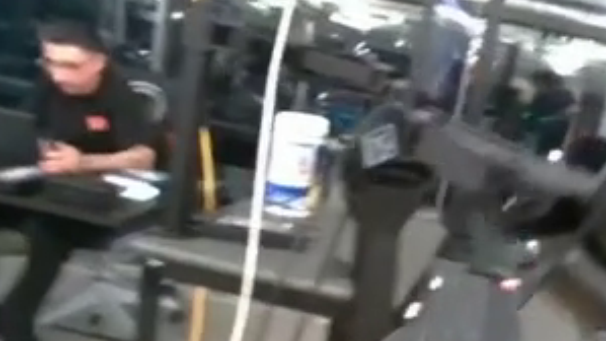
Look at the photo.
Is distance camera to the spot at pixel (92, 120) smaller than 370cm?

yes

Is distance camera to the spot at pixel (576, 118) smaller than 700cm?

yes

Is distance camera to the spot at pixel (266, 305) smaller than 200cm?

yes

